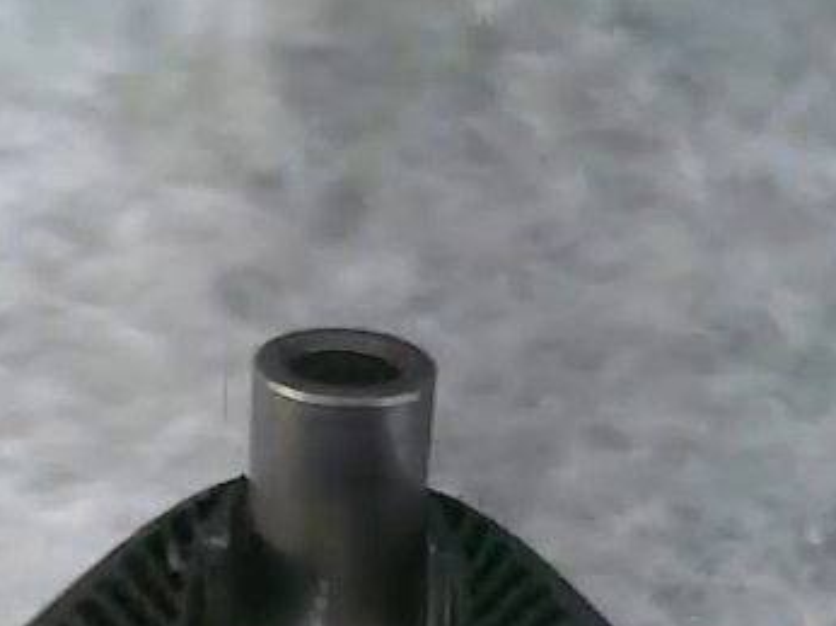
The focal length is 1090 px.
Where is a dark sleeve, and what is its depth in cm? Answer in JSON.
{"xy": [339, 465], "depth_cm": 10.6}
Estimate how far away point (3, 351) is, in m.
0.135
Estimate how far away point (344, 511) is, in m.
0.108
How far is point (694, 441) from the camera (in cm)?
13.5
